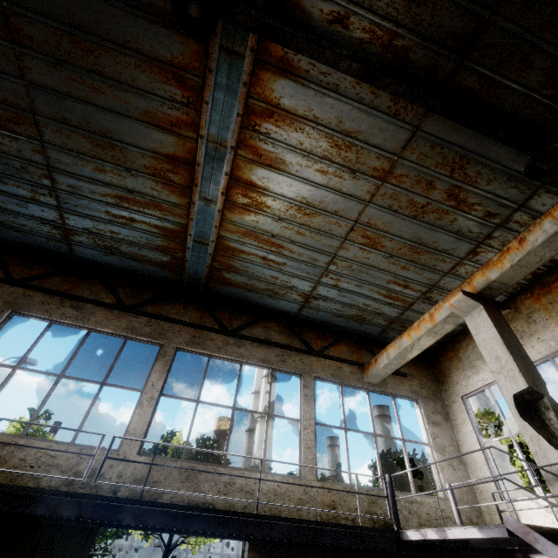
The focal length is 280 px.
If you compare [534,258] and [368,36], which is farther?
[534,258]

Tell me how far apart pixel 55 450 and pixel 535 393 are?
280 inches

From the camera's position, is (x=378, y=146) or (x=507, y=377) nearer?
(x=507, y=377)

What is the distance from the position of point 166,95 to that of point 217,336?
6012 mm

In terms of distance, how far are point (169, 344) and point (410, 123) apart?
7656 millimetres

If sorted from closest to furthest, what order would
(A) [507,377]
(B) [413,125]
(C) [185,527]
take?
1. (C) [185,527]
2. (A) [507,377]
3. (B) [413,125]

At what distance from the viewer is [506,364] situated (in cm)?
488

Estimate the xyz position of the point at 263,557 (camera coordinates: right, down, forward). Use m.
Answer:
(-0.30, 5.44, 5.45)

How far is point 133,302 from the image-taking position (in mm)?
8180

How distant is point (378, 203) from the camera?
6504 mm

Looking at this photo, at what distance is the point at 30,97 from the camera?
5.39 meters

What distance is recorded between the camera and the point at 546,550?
263cm

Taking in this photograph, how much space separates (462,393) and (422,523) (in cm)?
387

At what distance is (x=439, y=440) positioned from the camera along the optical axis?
835cm

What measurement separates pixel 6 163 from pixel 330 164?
733 cm

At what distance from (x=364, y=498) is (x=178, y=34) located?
1026cm

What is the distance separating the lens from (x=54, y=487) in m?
5.18

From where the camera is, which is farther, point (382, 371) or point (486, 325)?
point (382, 371)

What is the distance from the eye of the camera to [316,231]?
283 inches

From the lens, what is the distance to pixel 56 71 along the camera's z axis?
5.08m

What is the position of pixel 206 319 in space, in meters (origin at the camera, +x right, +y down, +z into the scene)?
(-2.23, 1.24, 8.56)

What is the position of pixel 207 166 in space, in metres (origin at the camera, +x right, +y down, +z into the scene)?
(-1.59, -2.50, 6.23)

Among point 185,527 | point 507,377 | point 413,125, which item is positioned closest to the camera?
point 185,527
